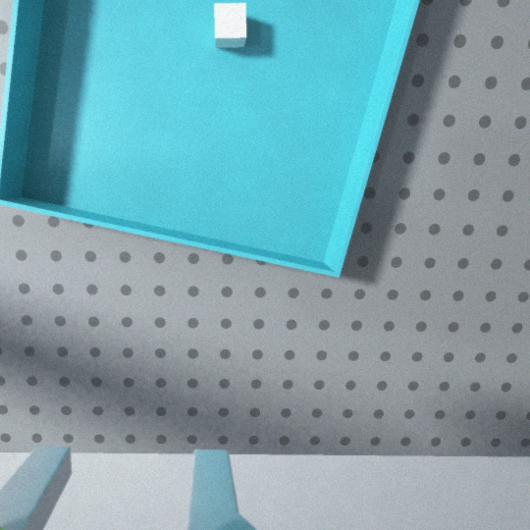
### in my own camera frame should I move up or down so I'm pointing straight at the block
Up.

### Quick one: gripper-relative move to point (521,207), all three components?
Right by 0.245m / up by 0.058m / forward by 0.196m.

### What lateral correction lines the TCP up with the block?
Right by 0.031m.

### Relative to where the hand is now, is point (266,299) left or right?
Right.

